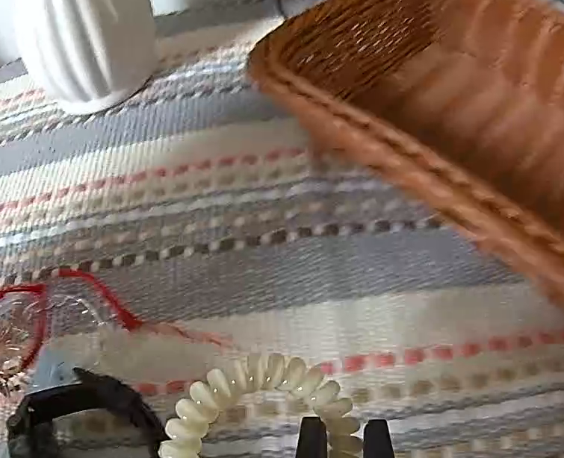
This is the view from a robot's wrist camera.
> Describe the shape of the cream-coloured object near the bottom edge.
It is a coiled spiral that curves round in an arch.
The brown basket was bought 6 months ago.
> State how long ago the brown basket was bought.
The brown basket was bought 6 months ago.
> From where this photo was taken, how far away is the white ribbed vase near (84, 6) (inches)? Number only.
9.3
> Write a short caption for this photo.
Household items on a striped woven cloth
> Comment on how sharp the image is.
Slightly soft and blurry
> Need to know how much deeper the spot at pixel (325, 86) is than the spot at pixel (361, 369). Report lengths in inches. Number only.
2.6
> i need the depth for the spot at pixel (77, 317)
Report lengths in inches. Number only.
8.3
